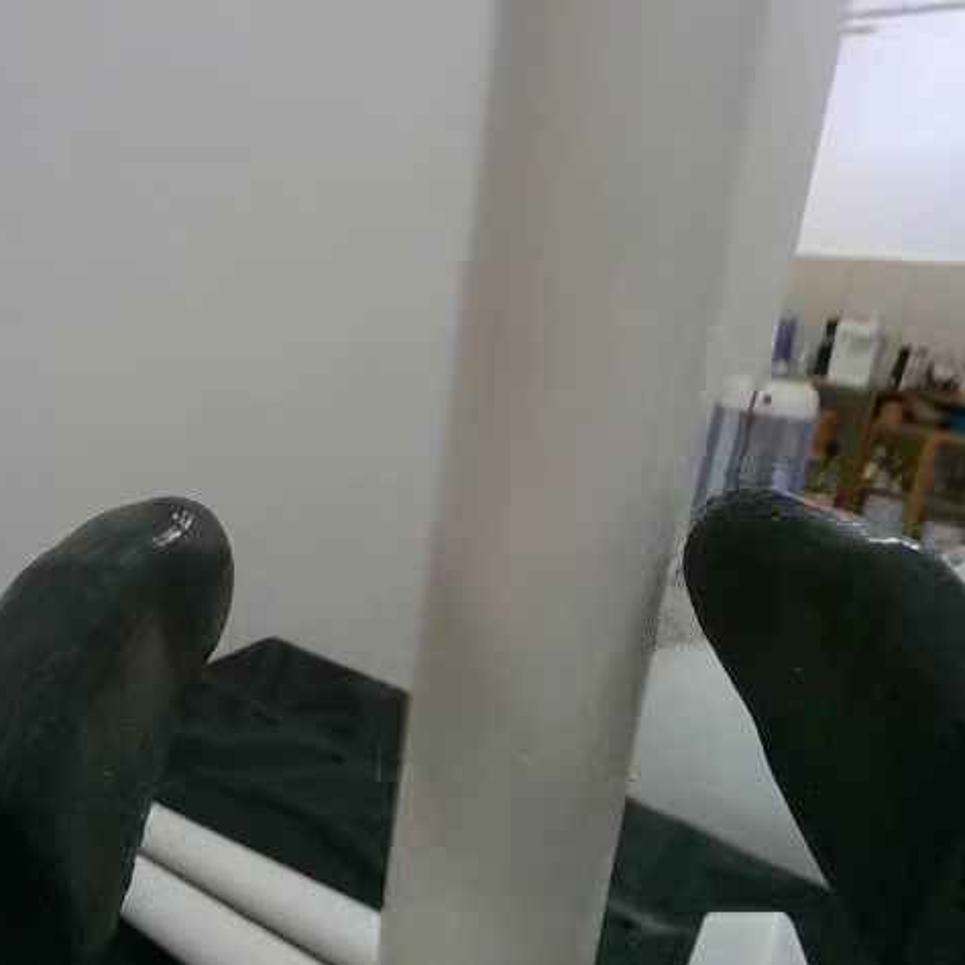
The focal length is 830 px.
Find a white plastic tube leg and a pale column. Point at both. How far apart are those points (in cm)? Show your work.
White plastic tube leg: pixel (296, 906), depth ≈ 39.6 cm
Pale column: pixel (613, 184), depth ≈ 8.0 cm
Gap in the image plane ≈ 24.2 cm
Depth gap = 39.6 − 8.0 = 31.6 cm
Distance = √(gap in the image plane² + depth gap²) = √(24.2² + 31.6²) = 39.8 cm
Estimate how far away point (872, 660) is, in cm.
6.8
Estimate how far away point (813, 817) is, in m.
0.077
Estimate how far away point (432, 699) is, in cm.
9.8
